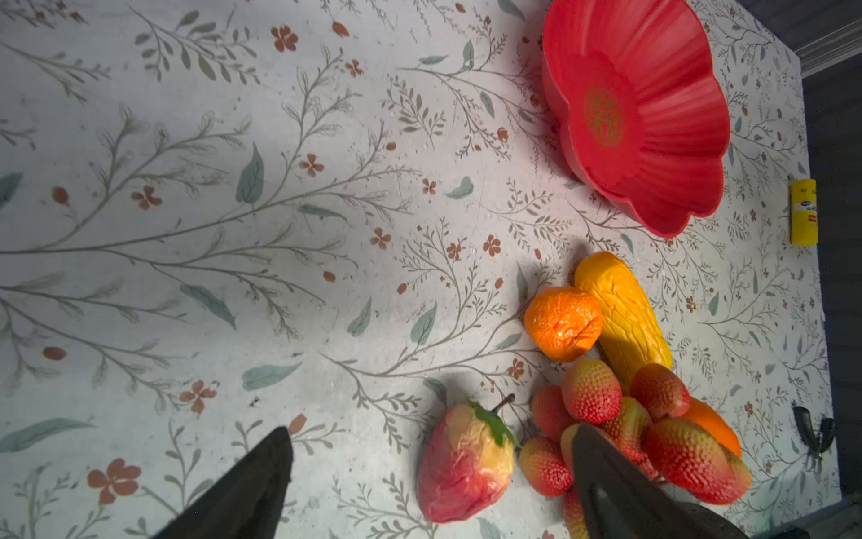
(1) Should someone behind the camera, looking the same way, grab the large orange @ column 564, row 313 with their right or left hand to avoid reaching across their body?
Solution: Right
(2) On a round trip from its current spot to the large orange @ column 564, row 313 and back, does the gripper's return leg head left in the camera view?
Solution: Yes
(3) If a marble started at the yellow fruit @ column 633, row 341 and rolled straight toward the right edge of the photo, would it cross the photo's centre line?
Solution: No
